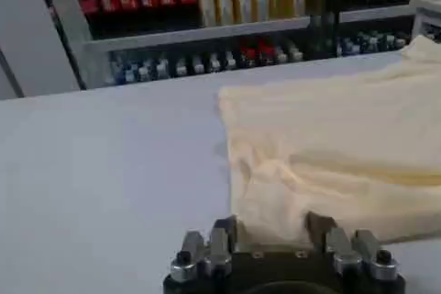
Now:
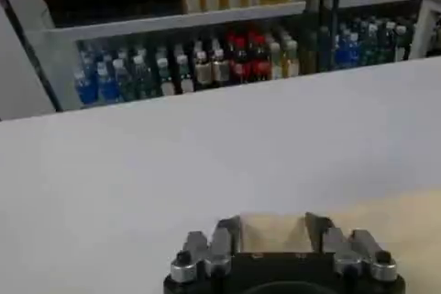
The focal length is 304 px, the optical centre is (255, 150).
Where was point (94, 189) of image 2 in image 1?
[125, 129]
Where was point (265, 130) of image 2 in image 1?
[251, 97]
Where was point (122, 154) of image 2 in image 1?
[145, 111]
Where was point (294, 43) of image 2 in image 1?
[300, 54]
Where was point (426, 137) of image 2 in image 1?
[372, 100]
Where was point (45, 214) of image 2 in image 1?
[92, 142]
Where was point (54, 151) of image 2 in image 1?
[97, 110]
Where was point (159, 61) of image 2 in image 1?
[179, 69]
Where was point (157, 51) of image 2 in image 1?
[177, 61]
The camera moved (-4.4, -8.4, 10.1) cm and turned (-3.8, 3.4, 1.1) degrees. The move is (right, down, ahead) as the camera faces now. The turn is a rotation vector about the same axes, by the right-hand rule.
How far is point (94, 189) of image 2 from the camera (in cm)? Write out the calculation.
Match in image 1: (125, 129)
Lens distortion: small
Corrected for the turn = (125, 129) rotated by (3.8, -3.4, -1.1) degrees = (102, 111)
Disparity in y = 111 − 189 = -78 px
Pixels from centre = 111 − 150 = -39 px
Depth = (focal length × move down − pixels from centre × move ahead) / disparity = (304 × (-8.4) − (-39) × 10.1) / (-78) = (-2553.6 − (-393.9)) / (-78) = -2159.7 / (-78) = 27.7 cm
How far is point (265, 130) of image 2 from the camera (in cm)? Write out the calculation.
Match in image 1: (251, 97)
Lens distortion: small
Corrected for the turn = (251, 97) rotated by (3.8, -3.4, -1.1) degrees = (232, 76)
Disparity in y = 76 − 130 = -54 px
Pixels from centre = 76 − 150 = -74 px
Depth = (focal length × move down − pixels from centre × move ahead) / disparity = (304 × (-8.4) − (-74) × 10.1) / (-54) = (-2553.6 − (-747.4)) / (-54) = -1806.2 / (-54) = 33.4 cm
